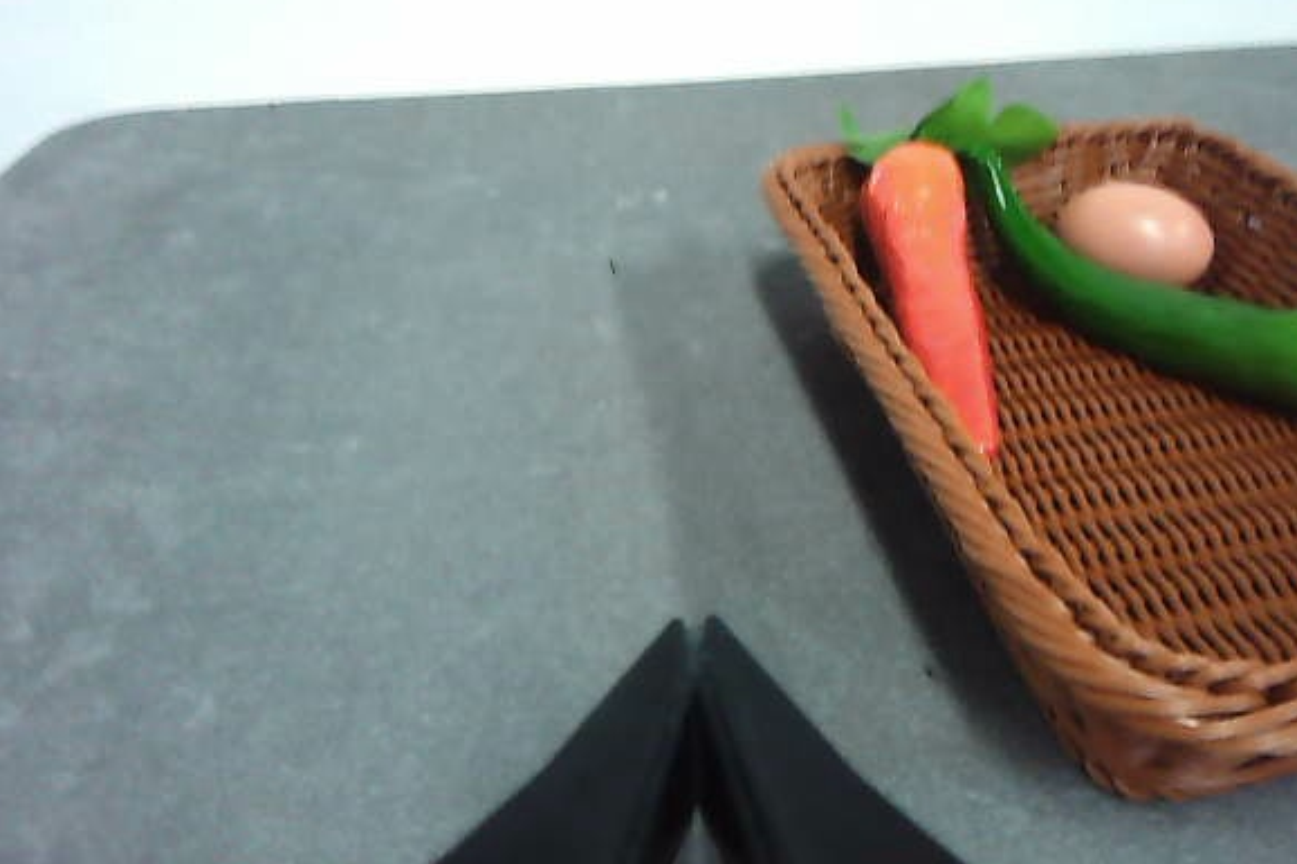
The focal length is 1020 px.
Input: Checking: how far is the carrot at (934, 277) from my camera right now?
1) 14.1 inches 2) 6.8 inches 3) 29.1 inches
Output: 1
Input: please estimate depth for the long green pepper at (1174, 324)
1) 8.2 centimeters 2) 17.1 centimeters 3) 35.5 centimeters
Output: 3
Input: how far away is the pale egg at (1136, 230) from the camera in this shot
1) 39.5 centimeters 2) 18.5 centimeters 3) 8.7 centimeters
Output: 1
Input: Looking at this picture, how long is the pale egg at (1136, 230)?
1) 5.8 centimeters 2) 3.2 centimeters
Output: 1
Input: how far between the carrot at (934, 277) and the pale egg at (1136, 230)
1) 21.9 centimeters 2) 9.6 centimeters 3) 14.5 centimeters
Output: 2
